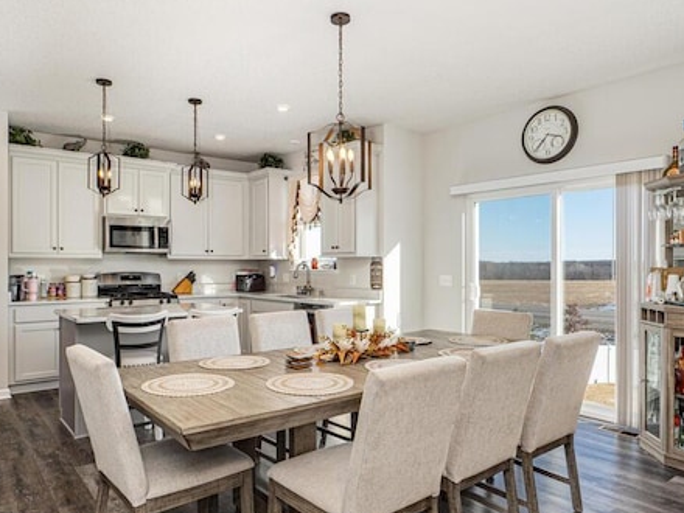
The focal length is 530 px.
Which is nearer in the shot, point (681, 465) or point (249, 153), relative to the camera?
point (681, 465)

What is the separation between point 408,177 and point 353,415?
2969 mm

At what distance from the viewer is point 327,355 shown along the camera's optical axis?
2.69m

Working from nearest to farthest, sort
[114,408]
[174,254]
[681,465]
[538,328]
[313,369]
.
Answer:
[114,408], [313,369], [681,465], [538,328], [174,254]

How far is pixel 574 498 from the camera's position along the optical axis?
2693 mm

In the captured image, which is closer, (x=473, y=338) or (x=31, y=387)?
(x=473, y=338)

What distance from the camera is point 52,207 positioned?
17.5ft

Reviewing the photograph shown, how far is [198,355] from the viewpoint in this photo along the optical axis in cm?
301

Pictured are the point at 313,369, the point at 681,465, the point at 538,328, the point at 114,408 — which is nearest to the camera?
the point at 114,408

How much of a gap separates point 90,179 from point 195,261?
1.66 m

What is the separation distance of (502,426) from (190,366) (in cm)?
149

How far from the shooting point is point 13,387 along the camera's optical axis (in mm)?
5001

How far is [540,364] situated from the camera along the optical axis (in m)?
2.44

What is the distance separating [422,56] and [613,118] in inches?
64.8

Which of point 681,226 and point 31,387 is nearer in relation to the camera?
point 681,226

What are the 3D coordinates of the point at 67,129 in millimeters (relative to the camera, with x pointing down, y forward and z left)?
(-1313, 5472, 2851)

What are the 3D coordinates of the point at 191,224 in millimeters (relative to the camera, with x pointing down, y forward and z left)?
(-379, 6348, 1801)

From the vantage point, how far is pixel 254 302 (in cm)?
643

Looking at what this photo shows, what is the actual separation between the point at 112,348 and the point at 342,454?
95.6 inches

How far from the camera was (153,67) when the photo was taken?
12.4ft

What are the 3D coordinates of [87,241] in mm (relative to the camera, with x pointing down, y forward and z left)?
(-155, 5600, 2706)

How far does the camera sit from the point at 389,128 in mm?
5315

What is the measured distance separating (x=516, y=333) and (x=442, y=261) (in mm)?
1989
